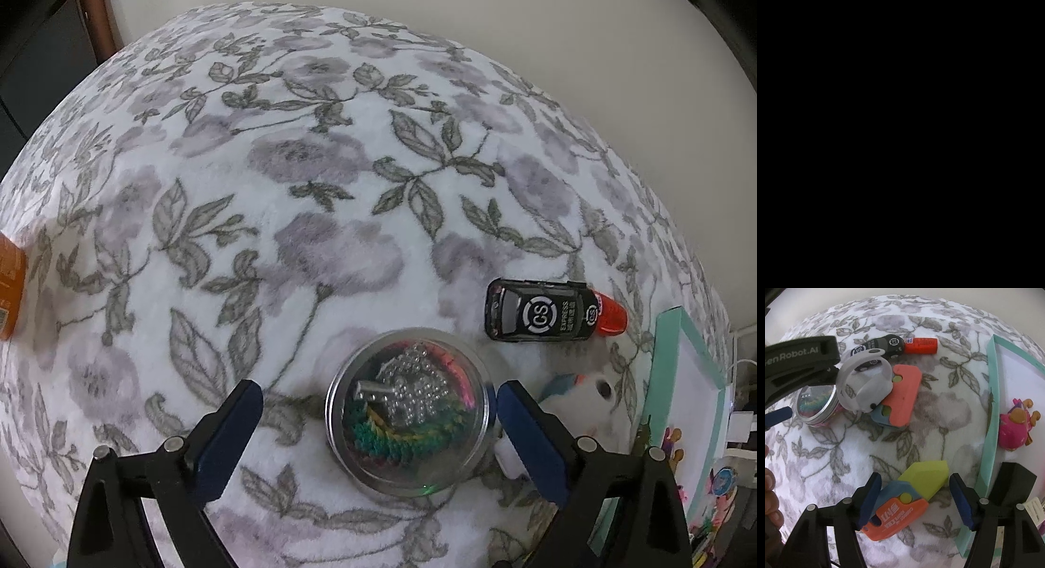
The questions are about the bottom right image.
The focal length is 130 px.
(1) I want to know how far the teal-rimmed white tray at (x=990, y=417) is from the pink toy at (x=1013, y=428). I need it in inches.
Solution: distance from the teal-rimmed white tray at (x=990, y=417) to the pink toy at (x=1013, y=428) is roughly 1.3 inches
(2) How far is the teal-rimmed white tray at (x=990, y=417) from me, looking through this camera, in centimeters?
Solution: The distance from the camera to the teal-rimmed white tray at (x=990, y=417) is 12.2 centimeters.
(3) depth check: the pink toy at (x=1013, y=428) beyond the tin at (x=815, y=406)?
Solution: No
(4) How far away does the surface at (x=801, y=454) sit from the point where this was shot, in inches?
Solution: In camera coordinates, the surface at (x=801, y=454) has a depth of 5.6 inches.
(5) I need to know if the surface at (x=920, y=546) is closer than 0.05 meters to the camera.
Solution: No
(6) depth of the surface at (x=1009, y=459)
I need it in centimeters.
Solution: The camera sees the surface at (x=1009, y=459) at a depth of 11.5 centimeters.
